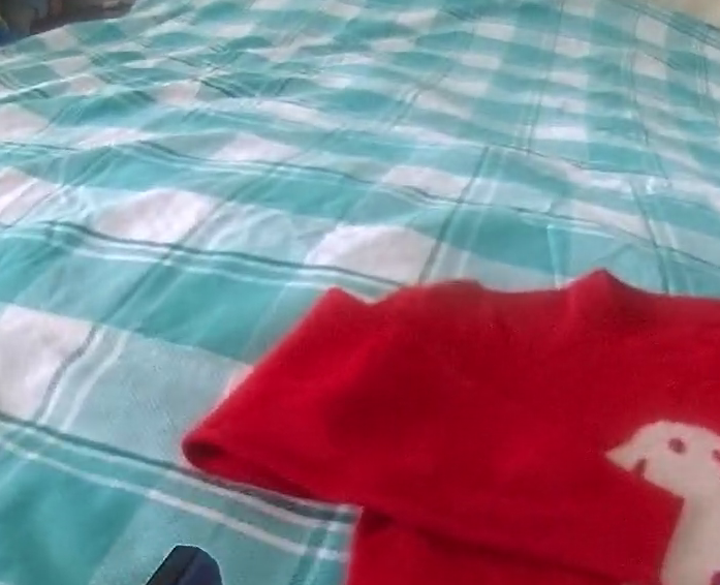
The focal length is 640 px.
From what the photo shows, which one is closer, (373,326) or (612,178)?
(373,326)

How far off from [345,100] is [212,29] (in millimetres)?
581

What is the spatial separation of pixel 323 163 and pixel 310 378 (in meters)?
0.332

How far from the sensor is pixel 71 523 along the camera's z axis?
0.247m

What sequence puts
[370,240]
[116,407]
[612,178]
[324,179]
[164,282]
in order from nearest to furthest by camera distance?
1. [116,407]
2. [164,282]
3. [370,240]
4. [324,179]
5. [612,178]

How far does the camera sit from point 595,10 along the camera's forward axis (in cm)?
129.6

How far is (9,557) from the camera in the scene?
0.225 meters

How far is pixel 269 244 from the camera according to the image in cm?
44.2

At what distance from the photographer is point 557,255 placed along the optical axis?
18.53 inches

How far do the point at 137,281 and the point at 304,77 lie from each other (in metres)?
0.602

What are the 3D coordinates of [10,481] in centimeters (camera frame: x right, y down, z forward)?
(-16.9, 8.1, 26.2)

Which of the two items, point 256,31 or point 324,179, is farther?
point 256,31

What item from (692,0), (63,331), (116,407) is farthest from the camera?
(692,0)

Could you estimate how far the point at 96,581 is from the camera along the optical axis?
22.3 cm

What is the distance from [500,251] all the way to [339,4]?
1091 mm

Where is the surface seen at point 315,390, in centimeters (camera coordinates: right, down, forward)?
(-2.2, 4.6, 30.2)

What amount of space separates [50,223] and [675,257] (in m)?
0.512

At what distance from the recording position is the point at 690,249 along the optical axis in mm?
525

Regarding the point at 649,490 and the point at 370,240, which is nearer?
the point at 649,490

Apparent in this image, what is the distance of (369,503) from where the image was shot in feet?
0.855

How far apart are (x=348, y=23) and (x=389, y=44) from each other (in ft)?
0.526

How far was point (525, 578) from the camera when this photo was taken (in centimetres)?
23.5

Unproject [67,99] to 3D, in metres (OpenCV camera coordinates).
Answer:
(-0.390, -0.259, 0.756)
